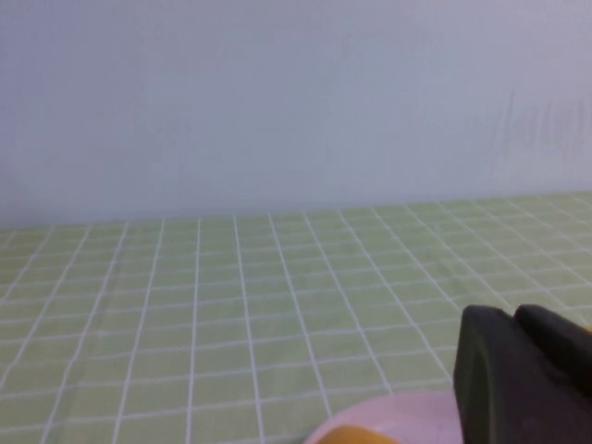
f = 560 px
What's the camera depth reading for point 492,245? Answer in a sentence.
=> Point 492,245 sits about 0.643 m away.
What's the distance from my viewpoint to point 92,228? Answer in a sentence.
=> The camera is 0.751 m from point 92,228.
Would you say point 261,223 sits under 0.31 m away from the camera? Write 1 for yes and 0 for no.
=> 0
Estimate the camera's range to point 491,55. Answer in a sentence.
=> The depth is 0.725 m.
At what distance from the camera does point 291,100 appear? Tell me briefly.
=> Depth: 0.714 m.
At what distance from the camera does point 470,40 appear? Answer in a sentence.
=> Point 470,40 sits about 0.714 m away.
